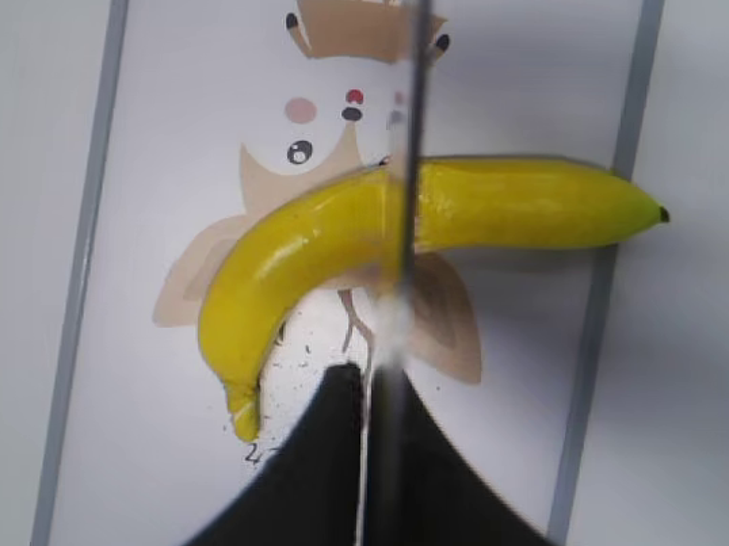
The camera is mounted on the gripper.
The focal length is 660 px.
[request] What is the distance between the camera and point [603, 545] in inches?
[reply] I'd say 11.4 in.
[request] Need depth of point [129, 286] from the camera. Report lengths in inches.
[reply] That's 11.6 in.
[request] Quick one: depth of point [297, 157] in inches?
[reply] That's 11.0 in.
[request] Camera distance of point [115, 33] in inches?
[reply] Estimated at 11.1 in.
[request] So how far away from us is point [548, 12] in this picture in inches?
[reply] Roughly 10.3 in.
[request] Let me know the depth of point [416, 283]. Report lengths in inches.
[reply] The camera is 10.9 in from point [416, 283].
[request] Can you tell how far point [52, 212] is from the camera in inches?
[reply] It's 11.7 in away.
